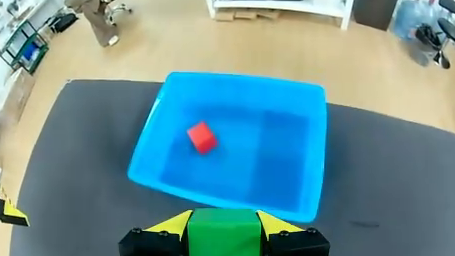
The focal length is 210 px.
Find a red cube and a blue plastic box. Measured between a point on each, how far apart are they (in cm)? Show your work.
Red cube: pixel (201, 135), depth ~ 29.1 cm
Blue plastic box: pixel (268, 122), depth ~ 31.7 cm
Offset in the image plane ~ 9.9 cm
Depth offset = 31.7 - 29.1 = 2.6 cm
Distance = sqrt(offset in the image plane**2 + depth offset**2) = sqrt(9.9**2 + 2.6**2) = 10.2 cm
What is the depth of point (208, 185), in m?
0.293
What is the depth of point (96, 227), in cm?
28.4
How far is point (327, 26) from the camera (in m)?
1.380
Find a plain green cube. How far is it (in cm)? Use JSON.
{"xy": [224, 235], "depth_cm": 9.2}
